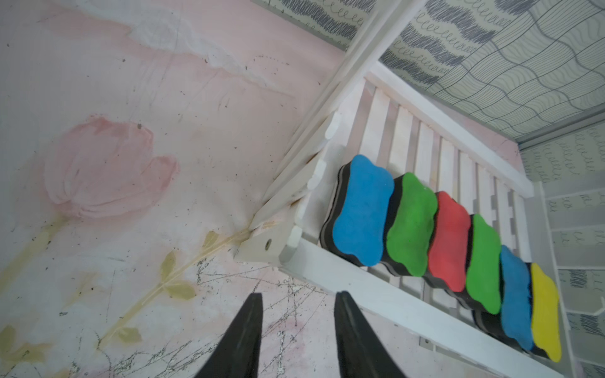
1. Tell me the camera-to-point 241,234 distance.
25.4 cm
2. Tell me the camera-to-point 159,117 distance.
25.7 cm
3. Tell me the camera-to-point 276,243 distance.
12.0 cm
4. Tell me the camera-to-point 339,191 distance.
14.6 cm
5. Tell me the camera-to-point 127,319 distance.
19.5 cm
